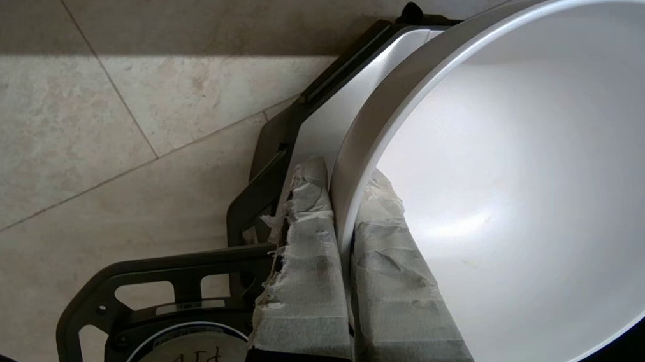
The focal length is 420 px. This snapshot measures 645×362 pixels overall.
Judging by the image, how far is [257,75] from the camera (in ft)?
2.100

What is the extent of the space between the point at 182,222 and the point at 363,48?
1.432 feet

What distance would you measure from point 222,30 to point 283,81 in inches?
4.58

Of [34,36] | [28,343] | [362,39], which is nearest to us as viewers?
[362,39]

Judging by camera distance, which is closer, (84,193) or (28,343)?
(84,193)

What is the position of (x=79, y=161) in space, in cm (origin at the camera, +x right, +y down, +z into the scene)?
(-37.5, -3.1, 61.5)

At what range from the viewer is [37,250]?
64.9 centimetres

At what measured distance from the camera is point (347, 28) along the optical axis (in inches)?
25.56

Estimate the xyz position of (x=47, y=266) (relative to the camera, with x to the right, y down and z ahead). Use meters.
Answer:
(-0.464, 0.145, 0.663)

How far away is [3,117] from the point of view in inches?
22.13

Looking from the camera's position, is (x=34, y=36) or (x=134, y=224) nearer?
(x=34, y=36)

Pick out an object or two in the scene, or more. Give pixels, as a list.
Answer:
- dish [532, 172]

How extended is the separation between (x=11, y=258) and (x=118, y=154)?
0.256 m

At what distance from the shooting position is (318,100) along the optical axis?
1.458ft

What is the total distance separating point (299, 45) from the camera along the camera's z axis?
64.0cm

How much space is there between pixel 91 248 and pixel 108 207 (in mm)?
84

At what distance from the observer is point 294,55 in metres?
0.644

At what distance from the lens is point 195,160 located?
2.180ft
